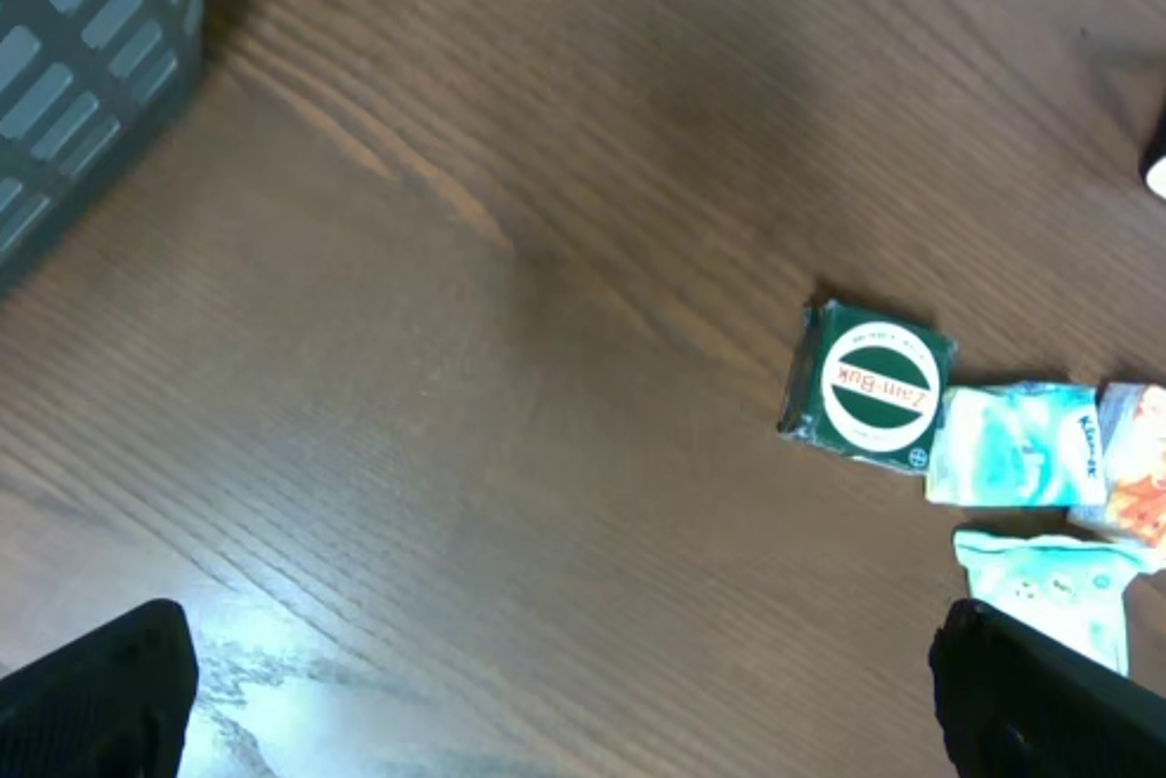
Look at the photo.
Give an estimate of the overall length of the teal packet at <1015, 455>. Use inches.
3.0 in.
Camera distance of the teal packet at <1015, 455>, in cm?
33.2 cm.
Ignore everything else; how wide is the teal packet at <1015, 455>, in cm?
5.2 cm.
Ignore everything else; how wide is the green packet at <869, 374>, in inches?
2.5 in.
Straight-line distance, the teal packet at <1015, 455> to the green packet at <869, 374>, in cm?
7.4 cm.
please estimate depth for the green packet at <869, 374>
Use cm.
33.0 cm.
